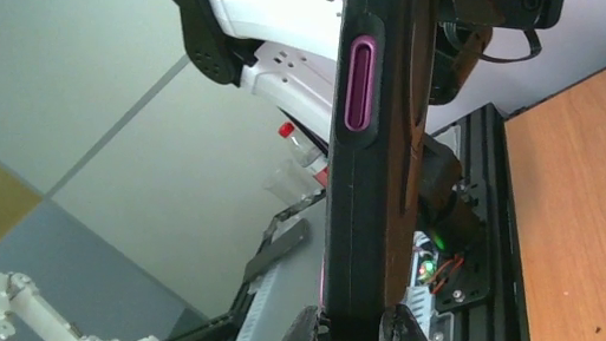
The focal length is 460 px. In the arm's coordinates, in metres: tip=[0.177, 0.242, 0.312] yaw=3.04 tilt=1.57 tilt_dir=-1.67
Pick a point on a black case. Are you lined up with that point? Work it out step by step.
Black case: at (389, 21)
Going straight down, the gripper lands at: (357, 323)
Gap right in the picture ~ 0.039 m
Gap up in the picture ~ 0.030 m
Picture right, in the arm's axes = (cos(yaw), sin(yaw)) = (cos(3.04), sin(3.04)) = (-0.995, 0.101)
Picture up, in the arm's axes = (-sin(yaw), cos(yaw)) = (-0.101, -0.995)
Move = gap right * picture right + gap up * picture up = 0.039 * (-0.995, 0.101) + 0.030 * (-0.101, -0.995) = (-0.042, -0.026) m
New position = tip + move = (0.177, 0.242) + (-0.042, -0.026) = (0.135, 0.216) m
Length of the move = sqrt((-0.042)**2 + (-0.026)**2) = 0.049 m
Lined up (within 0.02 m)? 0.049 >= 0.02, so no
